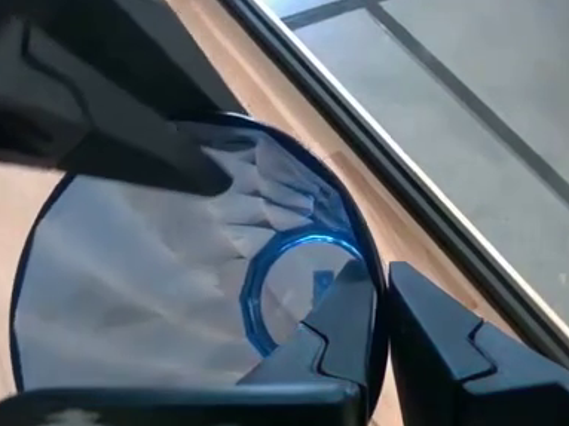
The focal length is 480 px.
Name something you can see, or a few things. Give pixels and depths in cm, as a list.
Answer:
- cup (152, 275): 13.4 cm

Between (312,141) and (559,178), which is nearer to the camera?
(312,141)

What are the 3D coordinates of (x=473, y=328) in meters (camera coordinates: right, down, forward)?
(0.029, 0.018, 0.071)

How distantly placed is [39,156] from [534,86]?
2.108 metres

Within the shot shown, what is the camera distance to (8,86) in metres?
0.092

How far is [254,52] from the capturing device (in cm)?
46.1

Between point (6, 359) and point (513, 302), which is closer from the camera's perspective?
point (6, 359)

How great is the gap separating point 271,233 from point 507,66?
2.079 meters

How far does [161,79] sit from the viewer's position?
0.374ft

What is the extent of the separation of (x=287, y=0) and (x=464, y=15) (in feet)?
2.525

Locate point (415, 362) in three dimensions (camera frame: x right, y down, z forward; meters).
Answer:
(0.022, 0.025, 0.079)

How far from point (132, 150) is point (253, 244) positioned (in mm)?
39

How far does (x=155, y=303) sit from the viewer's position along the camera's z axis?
5.25 inches

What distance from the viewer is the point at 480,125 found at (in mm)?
1722

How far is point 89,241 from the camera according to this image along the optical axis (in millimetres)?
133

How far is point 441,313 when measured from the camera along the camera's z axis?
77 mm

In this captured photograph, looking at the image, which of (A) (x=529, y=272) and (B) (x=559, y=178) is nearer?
(A) (x=529, y=272)

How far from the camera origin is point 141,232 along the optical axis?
0.133 m
